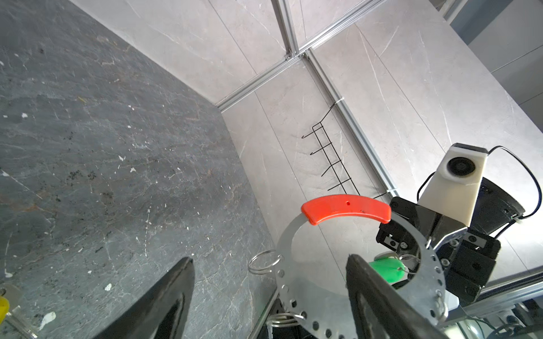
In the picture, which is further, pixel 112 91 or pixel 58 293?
pixel 112 91

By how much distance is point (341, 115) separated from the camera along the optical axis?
30.58 inches

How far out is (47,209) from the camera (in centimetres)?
21.0

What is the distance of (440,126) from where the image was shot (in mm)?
680

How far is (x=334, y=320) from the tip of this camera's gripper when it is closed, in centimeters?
5.2

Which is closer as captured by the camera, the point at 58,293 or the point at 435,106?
the point at 58,293

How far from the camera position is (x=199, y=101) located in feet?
2.37

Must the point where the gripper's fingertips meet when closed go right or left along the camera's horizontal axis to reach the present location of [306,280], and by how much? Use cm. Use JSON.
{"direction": "right", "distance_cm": 2.3}

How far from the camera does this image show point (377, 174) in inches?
27.60

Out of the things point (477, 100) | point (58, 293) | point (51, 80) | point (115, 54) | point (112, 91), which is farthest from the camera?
point (477, 100)

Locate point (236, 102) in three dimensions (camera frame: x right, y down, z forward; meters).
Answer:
(-0.169, -0.266, 0.934)

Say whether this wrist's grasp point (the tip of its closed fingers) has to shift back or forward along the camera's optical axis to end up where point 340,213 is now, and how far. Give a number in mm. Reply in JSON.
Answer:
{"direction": "forward", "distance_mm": 52}

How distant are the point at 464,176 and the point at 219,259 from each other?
1.411 ft

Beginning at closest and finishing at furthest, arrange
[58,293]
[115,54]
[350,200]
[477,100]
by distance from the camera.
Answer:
[350,200] < [58,293] < [115,54] < [477,100]

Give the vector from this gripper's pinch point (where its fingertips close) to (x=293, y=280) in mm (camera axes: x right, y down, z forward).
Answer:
(15, 19, 25)

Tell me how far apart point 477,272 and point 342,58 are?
81.3 cm

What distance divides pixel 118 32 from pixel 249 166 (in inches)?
23.22

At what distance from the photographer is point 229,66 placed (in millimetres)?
754

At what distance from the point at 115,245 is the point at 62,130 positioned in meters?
0.17

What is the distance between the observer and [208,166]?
1.847 ft

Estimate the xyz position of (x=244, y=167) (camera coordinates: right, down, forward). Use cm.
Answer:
(-12.6, 2.8, 88.5)

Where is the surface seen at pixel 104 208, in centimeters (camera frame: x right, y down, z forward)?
(-23.0, 6.2, 26.2)

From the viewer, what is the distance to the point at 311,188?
78.4 cm

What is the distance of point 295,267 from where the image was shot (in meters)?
0.12

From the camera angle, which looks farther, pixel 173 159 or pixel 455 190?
pixel 173 159

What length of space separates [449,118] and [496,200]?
0.59 meters

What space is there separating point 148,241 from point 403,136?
829mm
